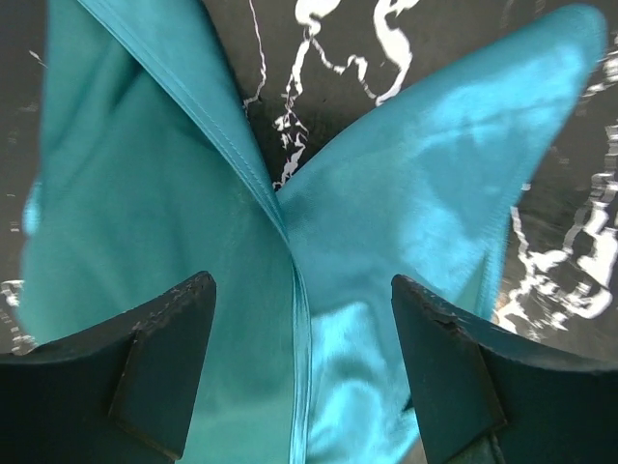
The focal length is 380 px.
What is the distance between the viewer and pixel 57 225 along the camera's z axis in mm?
167

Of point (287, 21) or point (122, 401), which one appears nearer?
point (122, 401)

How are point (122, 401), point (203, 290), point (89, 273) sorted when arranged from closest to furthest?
point (122, 401), point (203, 290), point (89, 273)

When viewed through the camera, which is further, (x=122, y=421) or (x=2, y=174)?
(x=2, y=174)

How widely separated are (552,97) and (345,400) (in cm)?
18.6

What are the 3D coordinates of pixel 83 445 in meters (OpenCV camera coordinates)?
(-0.041, 0.038, 0.068)

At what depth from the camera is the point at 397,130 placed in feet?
0.603

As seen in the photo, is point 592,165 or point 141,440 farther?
point 592,165

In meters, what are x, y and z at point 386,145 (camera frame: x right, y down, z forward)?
(0.037, -0.044, 0.185)

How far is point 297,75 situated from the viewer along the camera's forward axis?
0.642 feet

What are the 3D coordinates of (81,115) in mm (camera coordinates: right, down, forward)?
(-108, -57, 176)

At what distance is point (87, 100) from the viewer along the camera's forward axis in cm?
17.6

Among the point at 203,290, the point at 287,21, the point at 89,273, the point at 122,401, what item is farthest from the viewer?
the point at 287,21

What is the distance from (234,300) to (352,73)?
0.423 feet

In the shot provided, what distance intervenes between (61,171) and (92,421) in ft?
0.481

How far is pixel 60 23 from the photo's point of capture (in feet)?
0.587

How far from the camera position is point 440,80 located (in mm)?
181

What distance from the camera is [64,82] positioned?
0.181m

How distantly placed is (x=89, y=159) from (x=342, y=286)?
0.134 m

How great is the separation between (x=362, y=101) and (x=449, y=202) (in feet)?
0.229

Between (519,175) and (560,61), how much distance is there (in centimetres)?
5.6

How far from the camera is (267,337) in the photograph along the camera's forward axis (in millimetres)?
171

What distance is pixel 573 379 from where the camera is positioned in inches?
1.98
